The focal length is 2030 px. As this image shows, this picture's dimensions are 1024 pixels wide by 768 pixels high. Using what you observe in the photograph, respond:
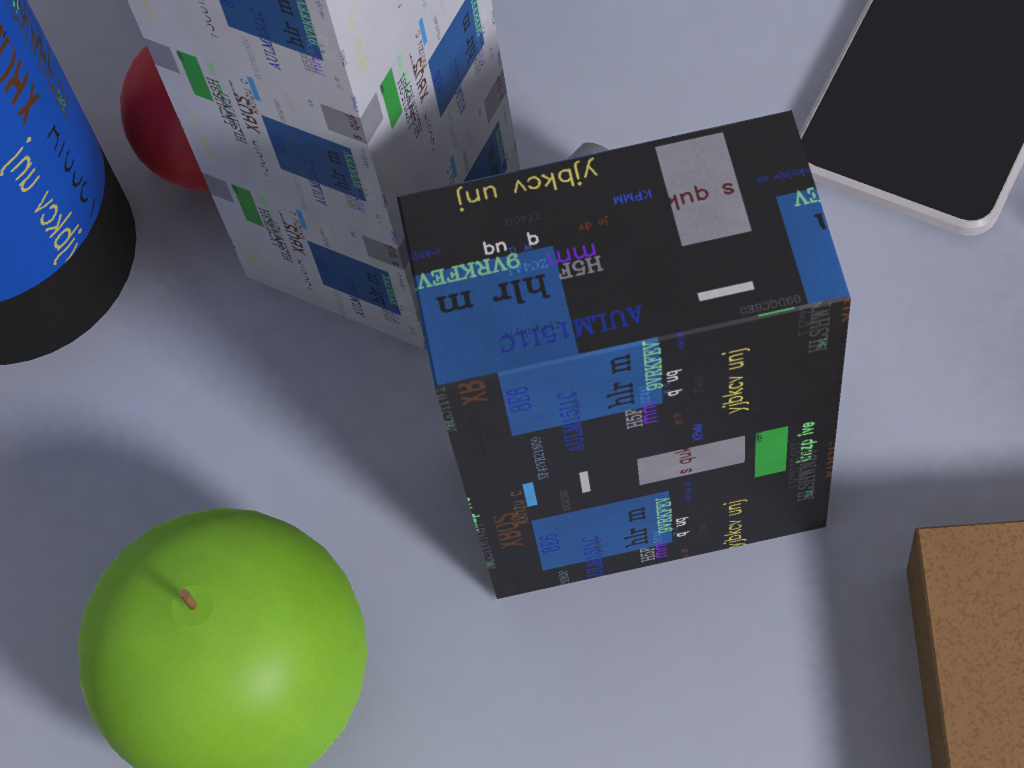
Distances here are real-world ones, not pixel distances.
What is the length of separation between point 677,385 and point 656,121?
20.5 centimetres

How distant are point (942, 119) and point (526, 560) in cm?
21.5

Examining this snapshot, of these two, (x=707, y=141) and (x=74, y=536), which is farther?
(x=74, y=536)

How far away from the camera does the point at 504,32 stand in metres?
0.733

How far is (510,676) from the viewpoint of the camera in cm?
62.5

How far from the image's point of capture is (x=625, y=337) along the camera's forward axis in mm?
504

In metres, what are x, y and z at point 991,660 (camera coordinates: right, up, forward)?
(0.136, -0.078, 0.576)

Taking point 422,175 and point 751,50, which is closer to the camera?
point 422,175

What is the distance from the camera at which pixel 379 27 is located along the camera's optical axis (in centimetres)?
54.4

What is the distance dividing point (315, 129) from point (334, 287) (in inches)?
4.05

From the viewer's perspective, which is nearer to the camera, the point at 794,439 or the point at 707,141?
the point at 707,141

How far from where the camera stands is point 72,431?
0.678m

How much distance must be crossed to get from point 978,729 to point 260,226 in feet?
0.888

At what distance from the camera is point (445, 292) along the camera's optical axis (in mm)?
515

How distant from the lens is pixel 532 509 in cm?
58.0

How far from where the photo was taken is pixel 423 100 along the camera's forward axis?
59.2 cm

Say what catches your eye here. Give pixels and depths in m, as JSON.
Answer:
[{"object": "box", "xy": [635, 350], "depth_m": 0.505}]

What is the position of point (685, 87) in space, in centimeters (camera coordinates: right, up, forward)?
(6.1, 10.4, 71.5)
